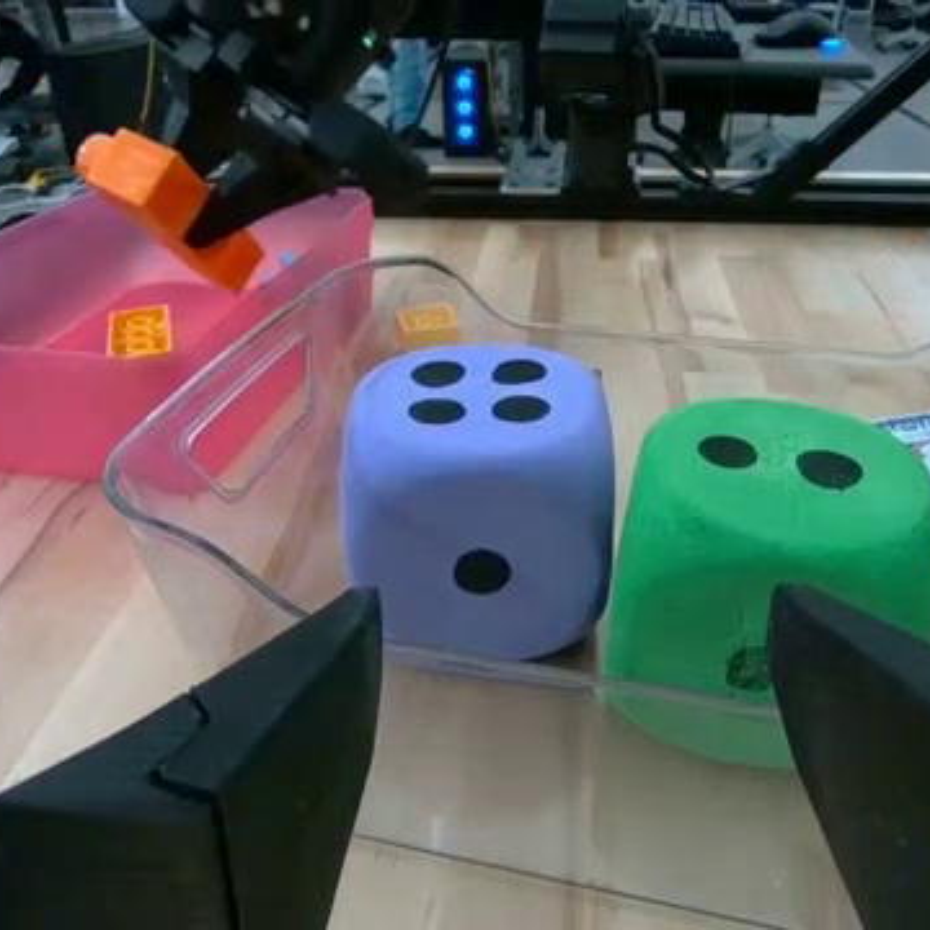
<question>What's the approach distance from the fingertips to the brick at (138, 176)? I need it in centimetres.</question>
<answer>31.2 centimetres</answer>
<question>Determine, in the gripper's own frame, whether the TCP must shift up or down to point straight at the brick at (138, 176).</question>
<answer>up</answer>
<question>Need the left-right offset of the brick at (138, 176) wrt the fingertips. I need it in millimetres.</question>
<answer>left by 182 millimetres</answer>
